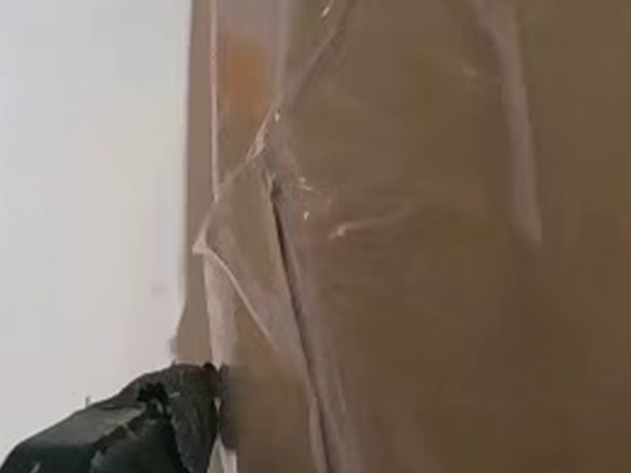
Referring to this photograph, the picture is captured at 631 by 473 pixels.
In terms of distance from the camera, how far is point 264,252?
9.9 cm

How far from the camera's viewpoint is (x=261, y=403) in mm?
96

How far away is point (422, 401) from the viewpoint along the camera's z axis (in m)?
0.089

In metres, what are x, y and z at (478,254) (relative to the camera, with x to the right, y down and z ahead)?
(0.016, 0.002, 0.096)

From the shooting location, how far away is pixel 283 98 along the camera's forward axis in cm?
10.6

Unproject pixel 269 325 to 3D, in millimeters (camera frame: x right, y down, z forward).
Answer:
(-4, 9, 97)

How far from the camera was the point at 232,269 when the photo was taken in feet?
0.333

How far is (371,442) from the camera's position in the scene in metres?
0.087

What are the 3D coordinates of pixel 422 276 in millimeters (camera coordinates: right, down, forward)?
(10, 4, 94)

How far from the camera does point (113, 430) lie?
8.4cm

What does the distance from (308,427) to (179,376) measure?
1.3cm

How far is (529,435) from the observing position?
3.47 inches

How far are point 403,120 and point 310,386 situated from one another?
30 millimetres

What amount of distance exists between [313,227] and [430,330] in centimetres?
1.6

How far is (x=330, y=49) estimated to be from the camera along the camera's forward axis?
108 mm
